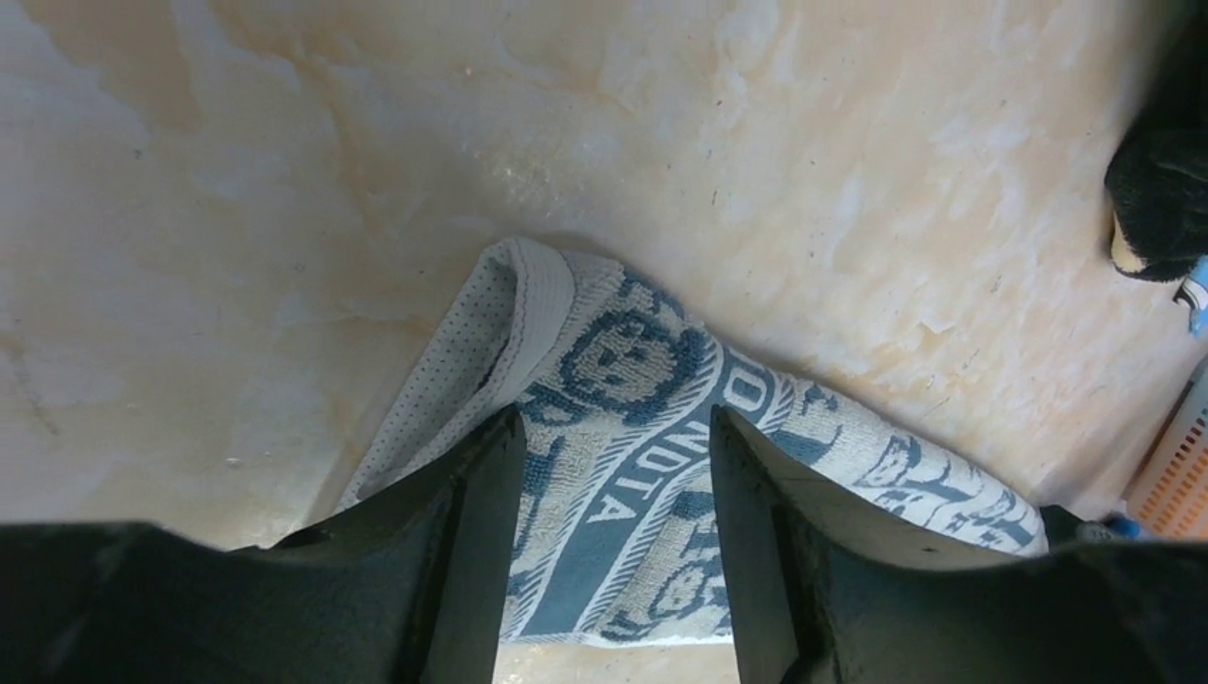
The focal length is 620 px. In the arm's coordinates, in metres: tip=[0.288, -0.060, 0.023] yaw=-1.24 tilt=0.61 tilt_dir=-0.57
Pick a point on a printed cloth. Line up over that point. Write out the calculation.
Printed cloth: pixel (627, 371)
Spot straight below the gripper: (608, 415)
Gap right in the picture ≈ 0.004 m
Gap up in the picture ≈ 0.011 m
Picture right, in the arm's axes = (cos(yaw), sin(yaw)) = (cos(-1.24), sin(-1.24)) = (0.325, -0.946)
Picture up, in the arm's axes = (-sin(yaw), cos(yaw)) = (0.946, 0.325)
Move = gap right × picture right + gap up × picture up = 0.004 × (0.325, -0.946) + 0.011 × (0.946, 0.325) = (0.012, 0.000) m
New position = tip + move = (0.288, -0.060) + (0.012, 0.000) = (0.300, -0.060) m
Length of the move = √(0.012² + 0.000²) = 0.012 m
Lined up already (within 0.02 m)? 0.012 < 0.02, so yes
